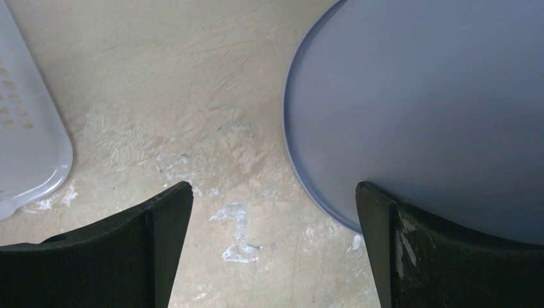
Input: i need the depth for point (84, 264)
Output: around 6.6 cm
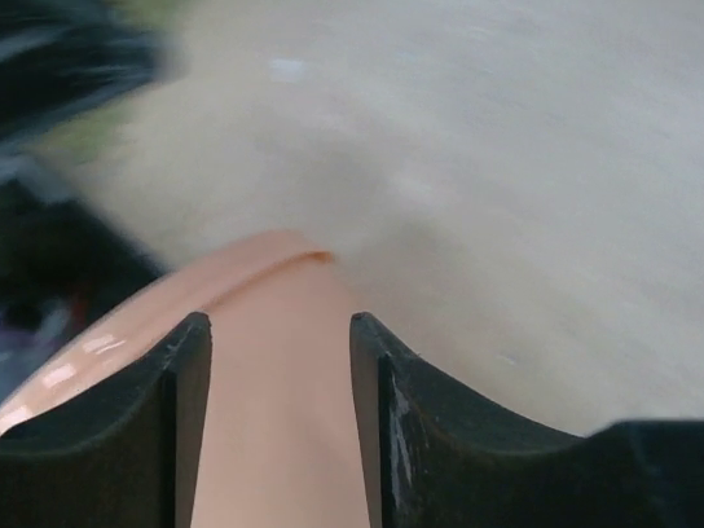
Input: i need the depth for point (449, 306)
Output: around 38.5 cm
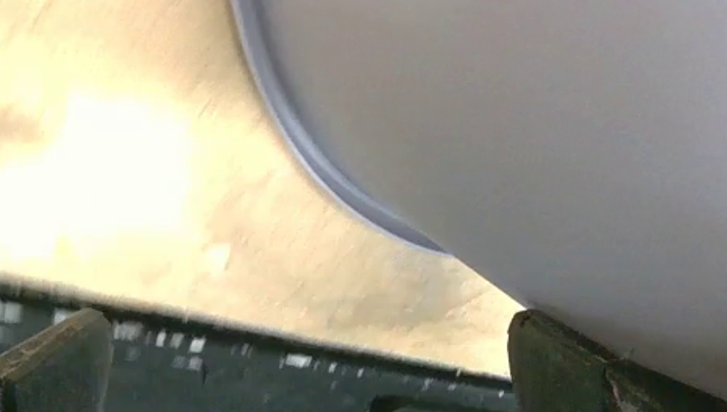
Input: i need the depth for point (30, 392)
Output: around 10.1 cm
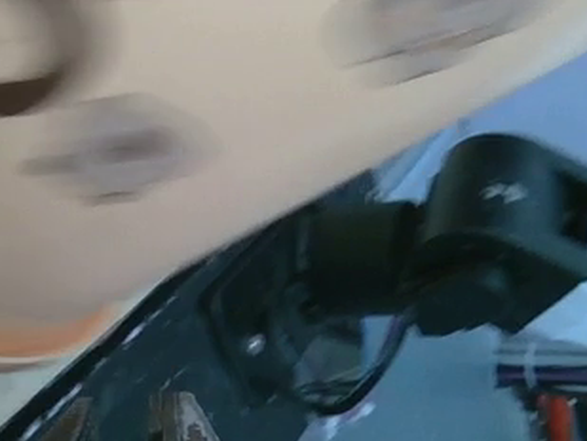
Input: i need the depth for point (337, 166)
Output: around 13.0 cm
